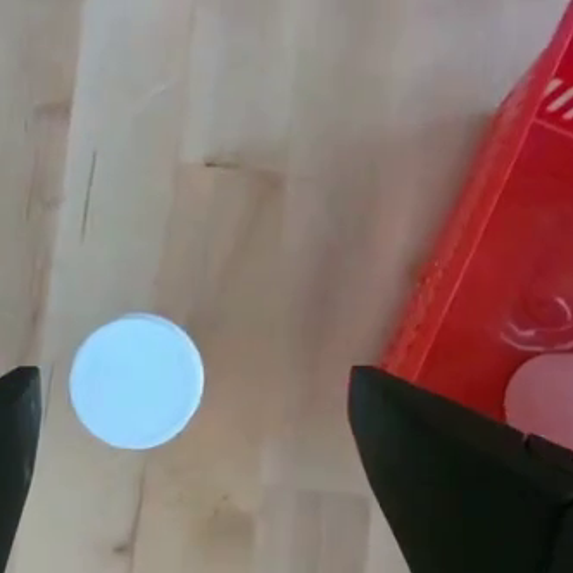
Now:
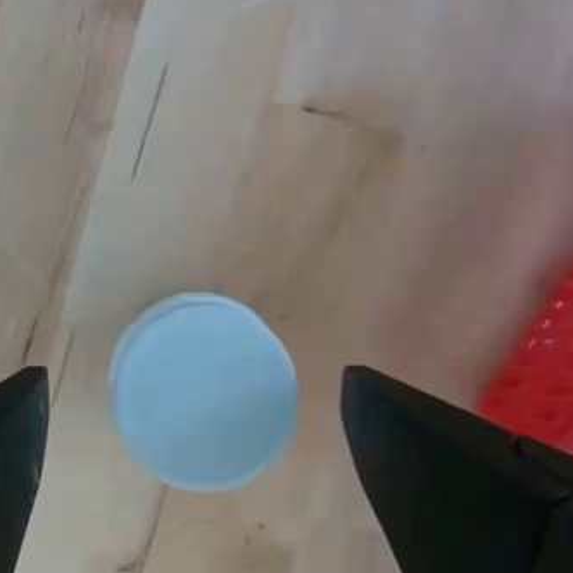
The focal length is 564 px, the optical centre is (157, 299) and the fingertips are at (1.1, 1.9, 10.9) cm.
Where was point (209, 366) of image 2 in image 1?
[138, 361]
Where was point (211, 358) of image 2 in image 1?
[138, 356]
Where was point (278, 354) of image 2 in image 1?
[190, 354]
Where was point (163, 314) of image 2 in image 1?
[102, 331]
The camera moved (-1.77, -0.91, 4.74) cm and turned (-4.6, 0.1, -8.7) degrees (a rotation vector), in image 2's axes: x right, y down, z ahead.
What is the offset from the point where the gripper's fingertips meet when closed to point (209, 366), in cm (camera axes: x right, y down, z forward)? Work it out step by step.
In image 1: (138, 361)
Lens distortion: small
With the camera's turn undone = (138, 361) rotated by (4.6, -0.1, 8.7) degrees = (131, 312)
Shift in x = 131 − 209 = -78 px
Pixels from centre = 131 − 157 = -26 px
Depth = (focal length × move right − pixels from centre × move ahead) ÷ shift = (564 × (-1.77) − (-26) × 4.74) ÷ (-78) = (-998.28 − (-123.24)) ÷ (-78) = -875.04 ÷ (-78) = 11.2 cm
Right of the camera = (x − centre x) × depth ÷ focal length = (209 − 157) × 11.2 ÷ 564 = 1.0 cm
Down from the camera = (y − centre y) × depth ÷ focal length = (366 − 299) × 11.2 ÷ 564 = 1.3 cm
From the fingertips = (right, down, depth) − fingertips = (1.0, 1.3, 11.2) − (1.1, 1.9, 10.9) = (-0.1, -0.6, 0.3) cm
If I closed now, would that point be between the fingertips? yes
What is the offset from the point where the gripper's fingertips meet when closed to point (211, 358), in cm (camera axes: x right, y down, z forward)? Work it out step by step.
In image 1: (138, 356)
Lens distortion: small
With the camera's turn undone = (138, 356) rotated by (4.6, -0.1, 8.7) degrees = (132, 307)
Shift in x = 132 − 211 = -79 px
Pixels from centre = 132 − 157 = -25 px
Depth = (focal length × move right − pixels from centre × move ahead) ÷ shift = (564 × (-1.77) − (-25) × 4.74) ÷ (-79) = (-998.28 − (-118.5)) ÷ (-79) = -879.78 ÷ (-79) = 11.1 cm
Right of the camera = (x − centre x) × depth ÷ focal length = (211 − 157) × 11.1 ÷ 564 = 1.1 cm
Down from the camera = (y − centre y) × depth ÷ focal length = (358 − 299) × 11.1 ÷ 564 = 1.2 cm
From the fingertips = (right, down, depth) − fingertips = (1.1, 1.2, 11.1) − (1.1, 1.9, 10.9) = (0.0, -0.7, 0.2) cm
If I closed now, would that point be between the fingertips? yes
